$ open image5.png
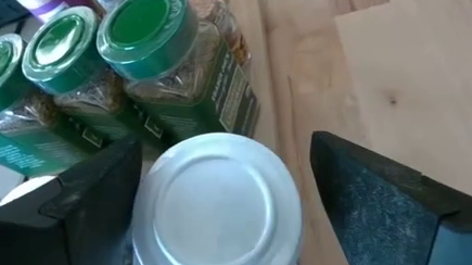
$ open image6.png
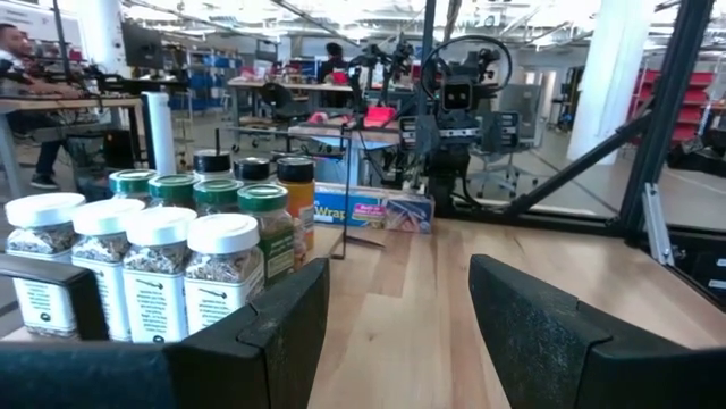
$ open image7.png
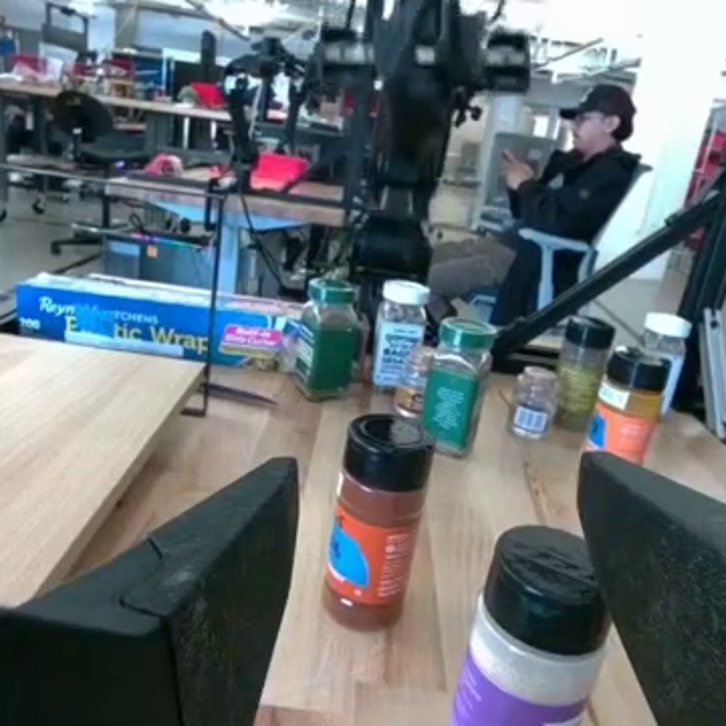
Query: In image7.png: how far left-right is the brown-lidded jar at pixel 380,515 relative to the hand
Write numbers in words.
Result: Left: seven millimetres
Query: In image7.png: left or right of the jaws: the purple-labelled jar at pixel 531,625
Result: Right
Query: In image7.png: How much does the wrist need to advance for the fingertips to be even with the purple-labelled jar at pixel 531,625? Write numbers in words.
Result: Seventy-three millimetres
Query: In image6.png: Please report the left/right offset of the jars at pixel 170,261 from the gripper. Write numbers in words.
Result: Left: one hundred forty millimetres
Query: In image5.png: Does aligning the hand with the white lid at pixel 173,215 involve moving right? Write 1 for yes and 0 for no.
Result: 0
